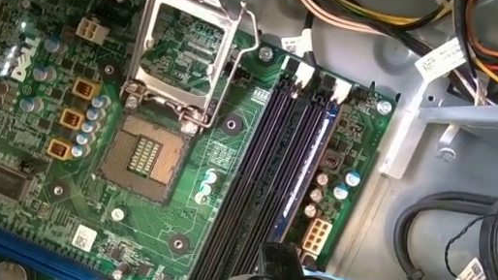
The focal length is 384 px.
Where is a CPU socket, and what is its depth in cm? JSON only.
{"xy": [149, 154], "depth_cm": 21.6}
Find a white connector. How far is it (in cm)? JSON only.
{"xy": [315, 235], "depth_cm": 20.8}
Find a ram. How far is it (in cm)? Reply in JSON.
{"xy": [313, 156], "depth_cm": 18.7}
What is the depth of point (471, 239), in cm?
23.3
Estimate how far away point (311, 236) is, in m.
0.210
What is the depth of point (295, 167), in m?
0.212
